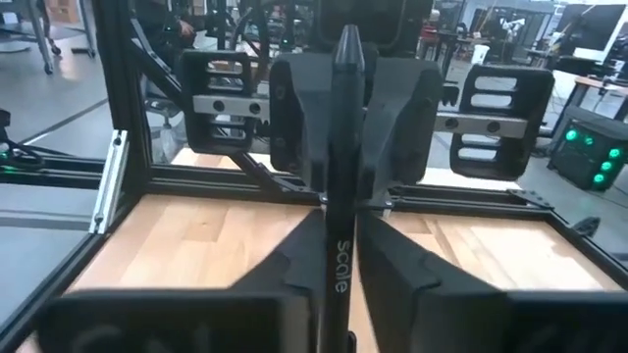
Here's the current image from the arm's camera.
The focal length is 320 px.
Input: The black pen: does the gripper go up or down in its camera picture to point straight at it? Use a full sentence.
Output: For the fingers to point right at the black pen, the wrist-cam view says move up.
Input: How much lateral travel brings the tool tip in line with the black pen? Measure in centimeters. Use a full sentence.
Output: The horizontal offset in the image from the tool tip to the black pen is 0.4 cm to the left.
